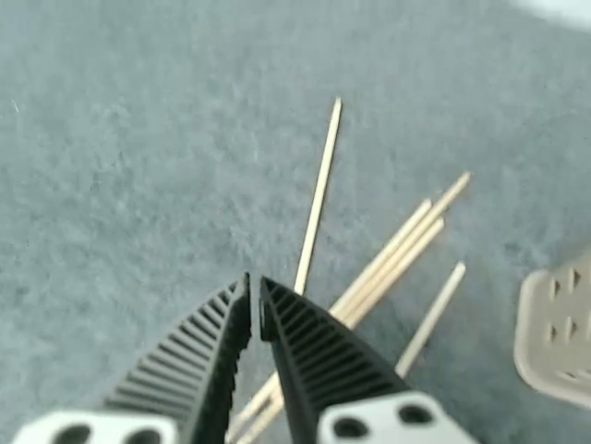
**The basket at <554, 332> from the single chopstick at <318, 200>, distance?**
approx. 147 millimetres

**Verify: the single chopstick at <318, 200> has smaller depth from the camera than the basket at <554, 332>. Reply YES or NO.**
NO

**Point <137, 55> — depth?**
approx. 314 millimetres

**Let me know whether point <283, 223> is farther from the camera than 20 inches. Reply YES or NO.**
NO

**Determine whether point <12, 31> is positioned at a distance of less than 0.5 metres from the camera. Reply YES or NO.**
YES

